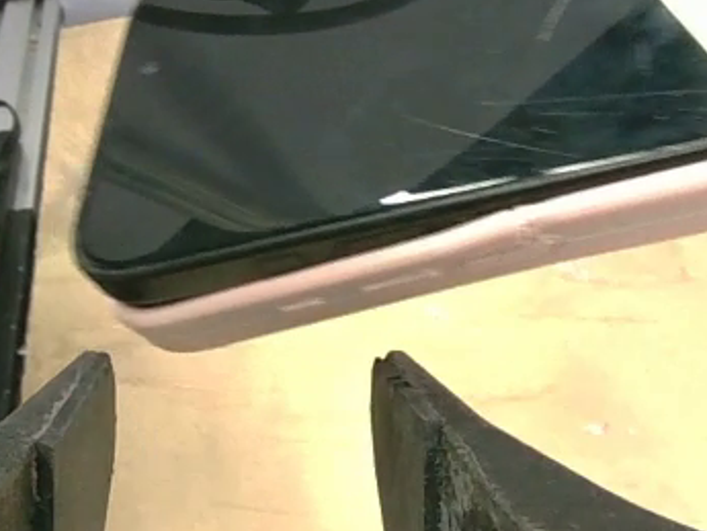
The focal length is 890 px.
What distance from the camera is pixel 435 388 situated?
0.126 metres

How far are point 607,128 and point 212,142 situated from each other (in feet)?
0.174

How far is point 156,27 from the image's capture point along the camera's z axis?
0.146m

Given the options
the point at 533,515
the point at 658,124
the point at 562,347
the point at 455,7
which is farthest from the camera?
the point at 562,347

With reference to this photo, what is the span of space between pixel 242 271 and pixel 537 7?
0.167 feet

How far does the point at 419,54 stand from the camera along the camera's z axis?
120mm

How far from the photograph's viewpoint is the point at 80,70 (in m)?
0.573

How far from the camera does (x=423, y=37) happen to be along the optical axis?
12.2 cm

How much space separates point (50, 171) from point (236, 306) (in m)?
0.410

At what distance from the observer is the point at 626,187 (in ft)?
0.336

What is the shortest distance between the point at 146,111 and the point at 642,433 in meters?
0.263

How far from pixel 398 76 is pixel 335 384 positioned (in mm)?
257

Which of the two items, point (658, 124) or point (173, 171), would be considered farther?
point (173, 171)

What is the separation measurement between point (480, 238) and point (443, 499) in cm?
3.1

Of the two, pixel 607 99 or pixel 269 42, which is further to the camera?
pixel 269 42

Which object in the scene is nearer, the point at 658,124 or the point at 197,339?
the point at 658,124

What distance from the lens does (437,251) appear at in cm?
10.9

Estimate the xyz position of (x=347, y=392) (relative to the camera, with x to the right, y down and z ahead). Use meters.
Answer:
(-0.003, 0.052, 0.363)

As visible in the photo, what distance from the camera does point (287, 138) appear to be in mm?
120

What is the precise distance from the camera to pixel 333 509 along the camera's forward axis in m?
0.322

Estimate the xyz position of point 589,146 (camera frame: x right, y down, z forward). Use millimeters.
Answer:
(26, -13, 103)

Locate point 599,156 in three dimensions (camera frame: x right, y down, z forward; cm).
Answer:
(2.7, -1.2, 10.2)

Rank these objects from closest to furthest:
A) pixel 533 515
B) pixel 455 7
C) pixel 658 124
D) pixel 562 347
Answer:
pixel 533 515, pixel 658 124, pixel 455 7, pixel 562 347
